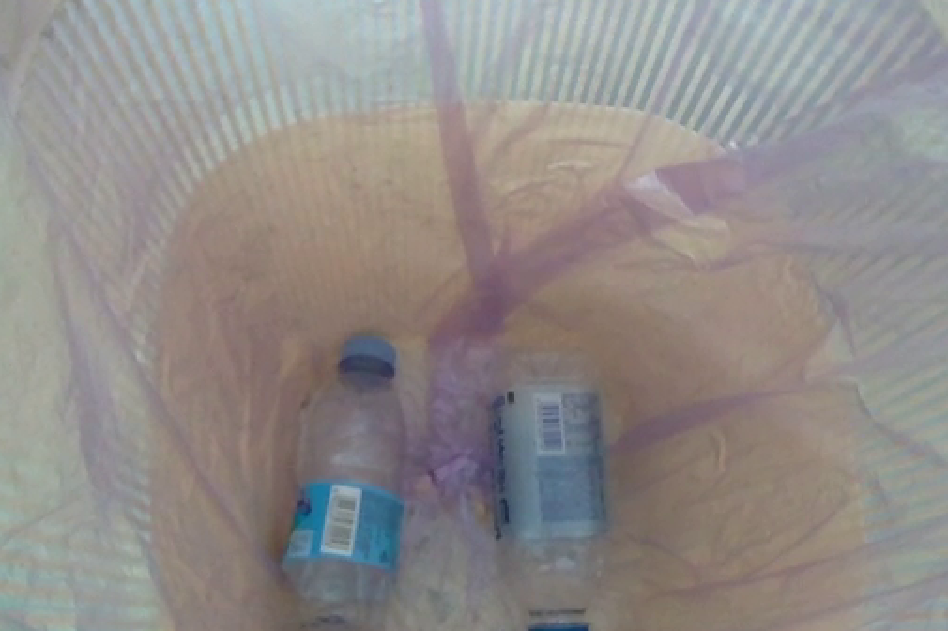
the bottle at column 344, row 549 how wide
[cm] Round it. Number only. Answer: 5
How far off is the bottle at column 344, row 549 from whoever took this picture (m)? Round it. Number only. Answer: 0.33
